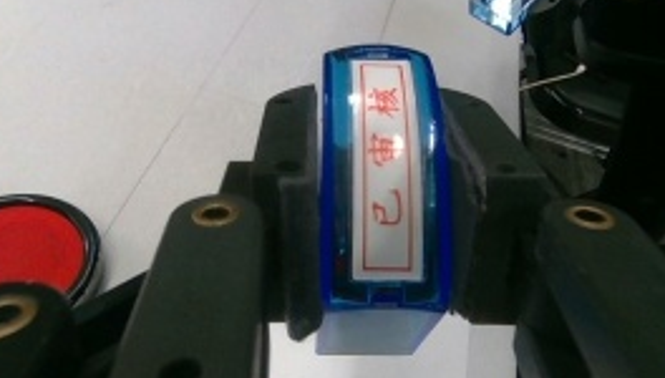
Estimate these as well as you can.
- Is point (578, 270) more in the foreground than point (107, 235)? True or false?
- True.
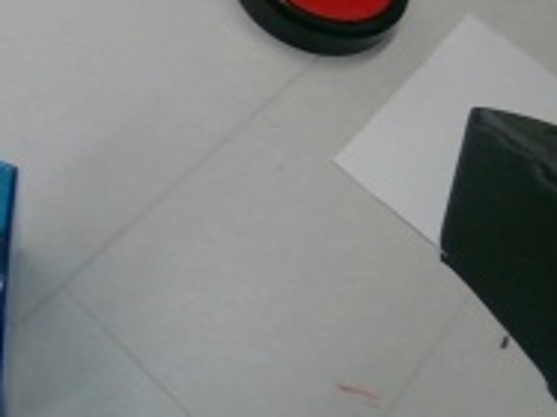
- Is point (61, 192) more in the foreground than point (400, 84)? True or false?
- True.
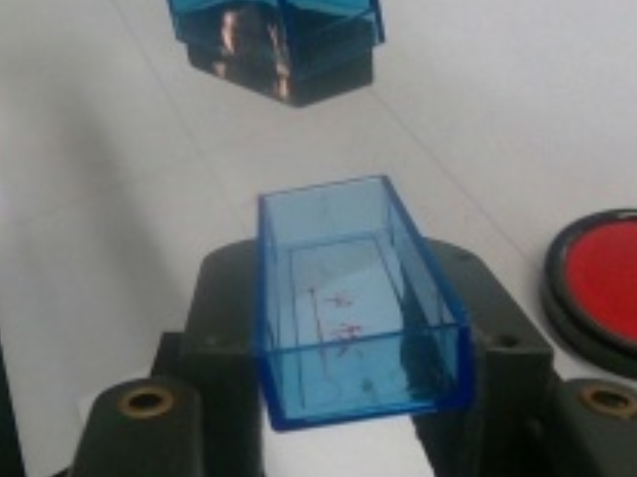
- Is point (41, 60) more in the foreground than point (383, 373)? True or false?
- False.
